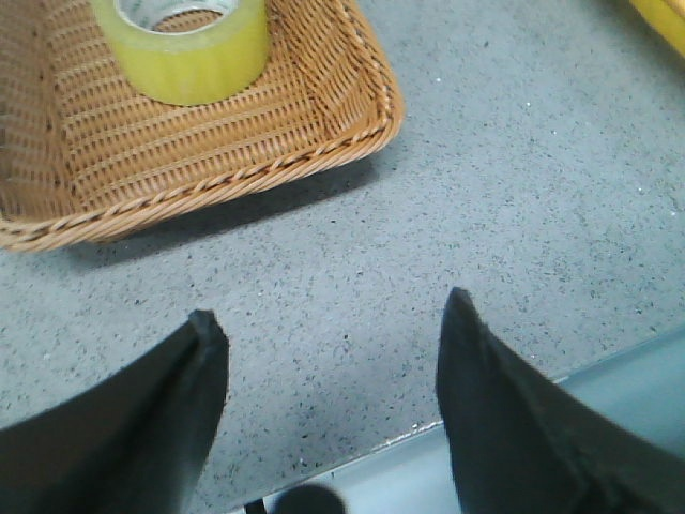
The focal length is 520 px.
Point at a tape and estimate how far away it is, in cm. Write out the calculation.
Location: (198, 66)
Edge pixels: (113, 53), (268, 53)
Apparent span = 268 - 113 = 155 px
Actual span: about 10.0 cm
Depth = focal length * actual span / apparent span = 520 * 10.0 / 155 = 33.5 cm
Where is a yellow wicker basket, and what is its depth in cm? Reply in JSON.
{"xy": [101, 161], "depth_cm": 35.1}
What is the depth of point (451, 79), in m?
0.400
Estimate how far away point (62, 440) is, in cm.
6.7
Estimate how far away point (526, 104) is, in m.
0.390
